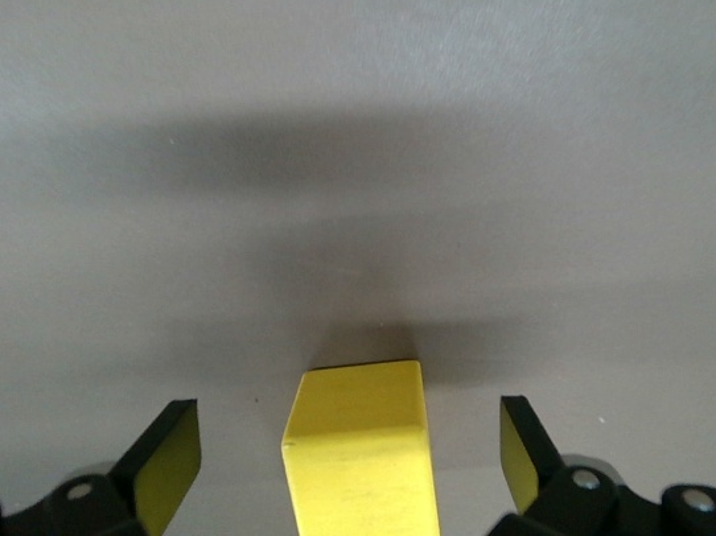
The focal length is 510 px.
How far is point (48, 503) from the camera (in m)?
0.100
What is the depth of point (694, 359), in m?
0.214
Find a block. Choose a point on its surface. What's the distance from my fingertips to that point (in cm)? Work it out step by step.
Where the fingertips would meet: at (349, 407), depth ~ 16.4 cm
Block: at (361, 446), depth ~ 17.4 cm
Forward = object depth - fingertip depth = 17.4 - 16.4 = 1.0 cm
Right of the fingertips ~ 0.3 cm
Down from the fingertips ~ 1.8 cm
Straight-line distance = sqrt(forward**2 + right**2 + down**2) = sqrt(1.0**2 + 0.3**2 + 1.8**2) = 2.1 cm
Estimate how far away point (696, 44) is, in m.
0.184
